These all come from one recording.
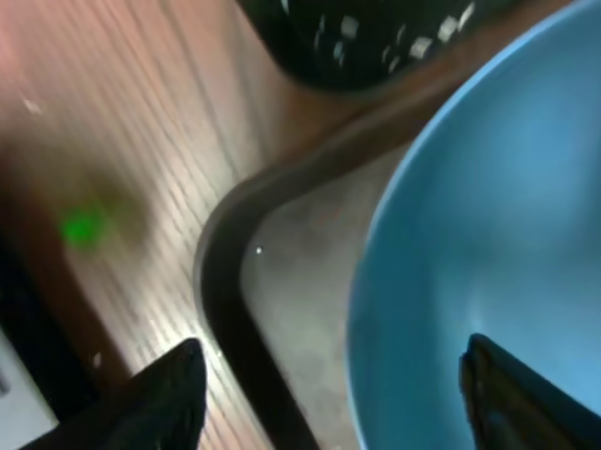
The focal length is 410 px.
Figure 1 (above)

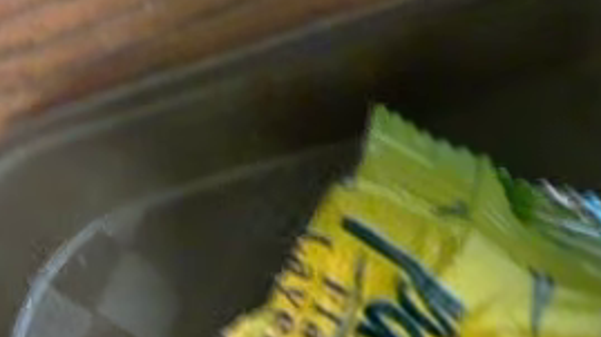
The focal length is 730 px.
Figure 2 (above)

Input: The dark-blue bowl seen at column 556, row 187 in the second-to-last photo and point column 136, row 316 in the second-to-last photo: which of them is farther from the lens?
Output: point column 136, row 316 in the second-to-last photo
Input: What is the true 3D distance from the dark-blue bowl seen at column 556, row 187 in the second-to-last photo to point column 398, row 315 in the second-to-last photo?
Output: 0.068 meters
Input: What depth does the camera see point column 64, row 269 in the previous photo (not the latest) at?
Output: 0.198 meters
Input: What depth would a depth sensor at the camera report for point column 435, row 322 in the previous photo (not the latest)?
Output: 0.140 meters
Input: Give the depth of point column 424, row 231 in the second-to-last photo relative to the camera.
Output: 0.127 meters
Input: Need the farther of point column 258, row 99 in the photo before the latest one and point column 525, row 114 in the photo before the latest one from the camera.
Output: point column 258, row 99 in the photo before the latest one
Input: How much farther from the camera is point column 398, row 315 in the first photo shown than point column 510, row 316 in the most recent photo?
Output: 0.042 meters
